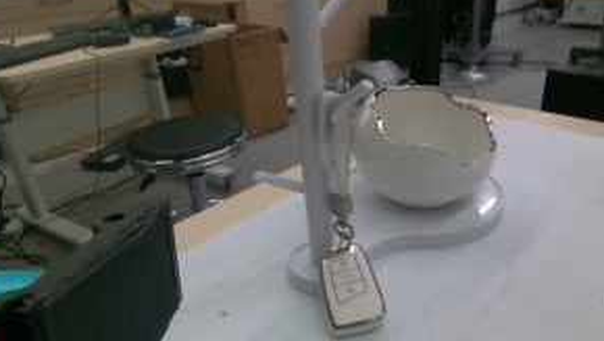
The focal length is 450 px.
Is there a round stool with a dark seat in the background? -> Yes, a round stool with a dark seat stands in the background.
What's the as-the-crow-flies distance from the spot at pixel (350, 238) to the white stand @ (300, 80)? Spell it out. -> Five inches.
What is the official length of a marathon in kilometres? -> 42.195 kilometres
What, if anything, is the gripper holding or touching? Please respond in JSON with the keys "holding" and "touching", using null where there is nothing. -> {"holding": null, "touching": null}
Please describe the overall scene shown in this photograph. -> A white stand with pegs rests on a pale tabletop, with a key fob hanging from it by a strap and a white bowl with a wavy, silvery rim on its base. A dark object, possibly part of the gripper, is visible at the lower left. Behind the table there are a round stool, a desk with items on it, a brown box and cables on the floor.
